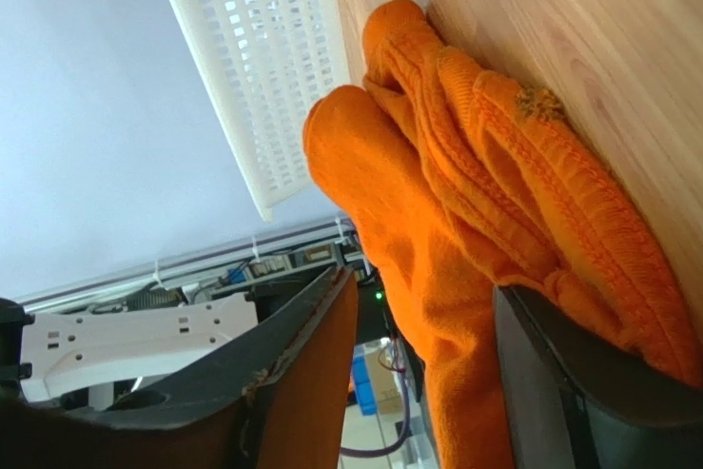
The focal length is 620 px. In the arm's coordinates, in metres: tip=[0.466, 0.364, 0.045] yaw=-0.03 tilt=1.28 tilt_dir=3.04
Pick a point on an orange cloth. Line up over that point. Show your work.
Orange cloth: pixel (482, 200)
Where the gripper would land: (467, 259)
Gap right in the image: about -0.001 m
Gap up in the image: about 0.020 m
Image right, in the arm's axes = (cos(yaw), sin(yaw)) = (cos(-0.03), sin(-0.03)) = (1.000, -0.030)
Image up, in the arm's axes = (-sin(yaw), cos(yaw)) = (0.030, 1.000)
Move = gap right * image right + gap up * image up = -0.001 * (1.000, -0.030) + 0.020 * (0.030, 1.000) = (0.000, 0.020) m
New position = tip + move = (0.466, 0.364) + (0.000, 0.020) = (0.466, 0.384) m
Distance to move = sqrt(0.000^2 + 0.020^2) = 0.02000 m
Already lined up (within 0.02 m)? 0.02000 >= 0.02, so no
